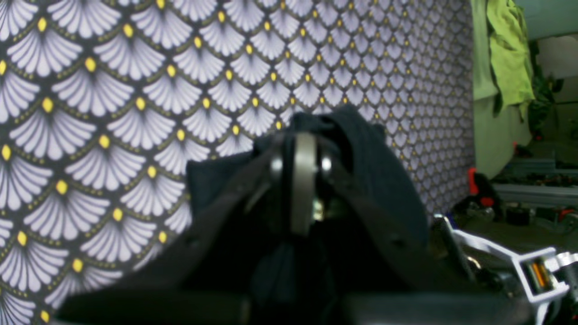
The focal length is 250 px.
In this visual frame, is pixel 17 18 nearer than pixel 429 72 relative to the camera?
Yes

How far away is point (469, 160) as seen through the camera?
0.52 metres

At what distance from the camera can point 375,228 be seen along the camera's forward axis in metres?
0.07

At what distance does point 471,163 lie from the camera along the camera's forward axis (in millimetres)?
533

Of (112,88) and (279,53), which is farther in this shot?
(279,53)

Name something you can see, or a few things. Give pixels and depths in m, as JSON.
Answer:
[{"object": "yellow-green cloth", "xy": [507, 49], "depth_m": 0.685}]

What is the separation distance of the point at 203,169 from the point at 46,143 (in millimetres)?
74

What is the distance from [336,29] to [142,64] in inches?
7.47

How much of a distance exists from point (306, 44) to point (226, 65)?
0.09 meters

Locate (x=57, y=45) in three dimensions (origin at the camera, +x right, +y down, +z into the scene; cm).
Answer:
(-11.5, -5.8, 11.8)

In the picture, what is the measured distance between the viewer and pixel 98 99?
128mm

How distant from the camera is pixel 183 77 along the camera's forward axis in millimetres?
155

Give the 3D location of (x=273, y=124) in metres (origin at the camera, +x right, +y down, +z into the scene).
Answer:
(-0.016, -0.033, 0.199)

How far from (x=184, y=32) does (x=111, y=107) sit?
6.6 cm

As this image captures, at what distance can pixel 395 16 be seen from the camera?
32.8 cm

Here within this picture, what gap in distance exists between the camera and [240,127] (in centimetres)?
18.0

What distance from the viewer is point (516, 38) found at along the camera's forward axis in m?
0.71

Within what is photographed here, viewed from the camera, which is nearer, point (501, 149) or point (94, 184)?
point (94, 184)
